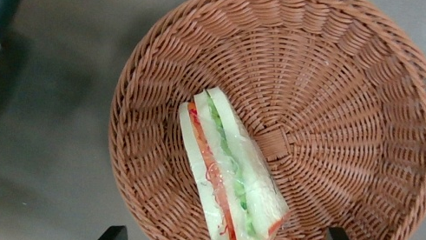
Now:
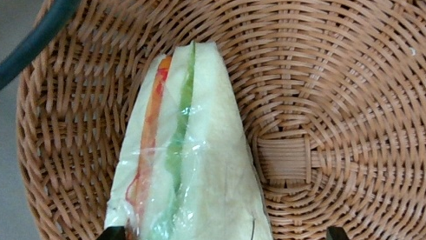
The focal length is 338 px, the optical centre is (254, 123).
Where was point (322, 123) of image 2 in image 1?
[287, 116]
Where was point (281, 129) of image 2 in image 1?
[265, 126]
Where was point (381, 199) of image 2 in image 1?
[333, 150]
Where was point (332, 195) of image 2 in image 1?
[306, 156]
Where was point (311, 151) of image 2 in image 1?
[286, 134]
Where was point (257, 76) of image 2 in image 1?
[243, 100]
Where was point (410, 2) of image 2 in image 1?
[317, 36]
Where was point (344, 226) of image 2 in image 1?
[318, 172]
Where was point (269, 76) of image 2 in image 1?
[249, 98]
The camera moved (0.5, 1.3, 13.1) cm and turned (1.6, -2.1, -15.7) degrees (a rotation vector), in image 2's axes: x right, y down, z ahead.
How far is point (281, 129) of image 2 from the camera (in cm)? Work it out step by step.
In image 1: (265, 126)
Lens distortion: small
Corrected for the turn = (265, 126) rotated by (-1.6, 2.1, 15.7) degrees = (275, 140)
Parallax in y = 140 - 129 = 11 px
Pixels from centre = 140 - 123 = 17 px
Depth = (focal length · move down - pixels from centre · move ahead) / parallax = (338 · 1.3 - 17 · 13.1) / 11 = (439.4 - 222.7) / 11 = 216.7 / 11 = 19.7 cm
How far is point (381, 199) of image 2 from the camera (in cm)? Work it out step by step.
In image 1: (333, 150)
Lens distortion: small
Corrected for the turn = (333, 150) rotated by (-1.6, 2.1, 15.7) degrees = (335, 182)
Parallax in x = 335 - 381 = -46 px
Pixels from centre = 335 - 254 = 81 px
Depth = (focal length · move right - pixels from centre · move ahead) / parallax = (338 · 0.5 - 81 · 13.1) / (-46) = (169 - 1061.1) / (-46) = -892.1 / (-46) = 19.4 cm
